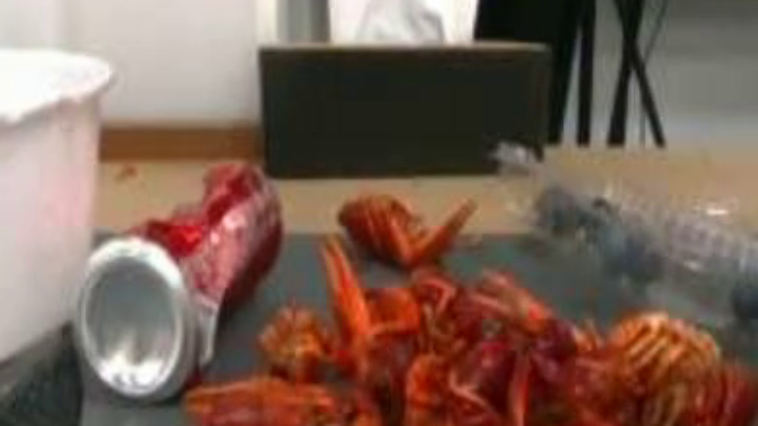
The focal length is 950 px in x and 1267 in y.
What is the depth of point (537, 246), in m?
0.593
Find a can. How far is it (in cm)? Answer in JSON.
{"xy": [158, 292], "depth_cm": 39.7}
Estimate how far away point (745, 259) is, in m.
0.510
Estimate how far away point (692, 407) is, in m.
0.356
